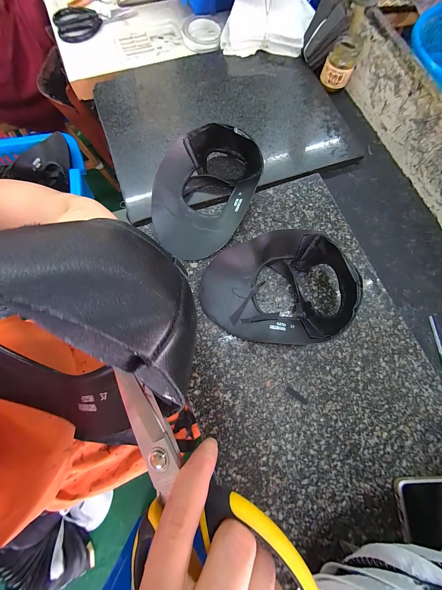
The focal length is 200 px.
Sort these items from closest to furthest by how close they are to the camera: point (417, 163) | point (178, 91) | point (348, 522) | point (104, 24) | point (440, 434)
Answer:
point (348, 522) → point (440, 434) → point (417, 163) → point (178, 91) → point (104, 24)

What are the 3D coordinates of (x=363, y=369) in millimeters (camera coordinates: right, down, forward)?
(210, 111, 302)

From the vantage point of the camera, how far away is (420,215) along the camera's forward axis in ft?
1.295

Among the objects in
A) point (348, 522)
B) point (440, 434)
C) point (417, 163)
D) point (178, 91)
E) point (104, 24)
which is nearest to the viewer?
point (348, 522)

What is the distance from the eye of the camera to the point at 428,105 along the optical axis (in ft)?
1.160

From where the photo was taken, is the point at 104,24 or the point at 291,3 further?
the point at 104,24

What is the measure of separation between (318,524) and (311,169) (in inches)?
21.52

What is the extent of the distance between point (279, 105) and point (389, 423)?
609mm

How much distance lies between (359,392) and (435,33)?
1646 millimetres

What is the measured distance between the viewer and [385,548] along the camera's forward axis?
19.0 centimetres

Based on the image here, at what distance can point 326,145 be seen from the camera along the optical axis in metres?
0.404

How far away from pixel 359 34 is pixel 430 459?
758mm

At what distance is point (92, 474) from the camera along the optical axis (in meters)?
0.340

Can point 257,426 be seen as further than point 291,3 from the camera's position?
No

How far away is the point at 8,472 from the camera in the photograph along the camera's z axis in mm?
168

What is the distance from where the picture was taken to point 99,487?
33.9cm

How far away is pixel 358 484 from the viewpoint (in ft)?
0.880

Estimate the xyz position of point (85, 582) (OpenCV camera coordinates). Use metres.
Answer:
(-0.605, 1.283, 0.911)

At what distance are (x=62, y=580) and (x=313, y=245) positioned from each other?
164.4cm

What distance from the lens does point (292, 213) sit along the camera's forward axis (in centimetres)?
36.5

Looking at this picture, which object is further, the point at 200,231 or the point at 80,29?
the point at 80,29

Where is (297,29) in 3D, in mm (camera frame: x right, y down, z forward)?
(163, -568, 438)

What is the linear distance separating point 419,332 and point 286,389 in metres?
0.254
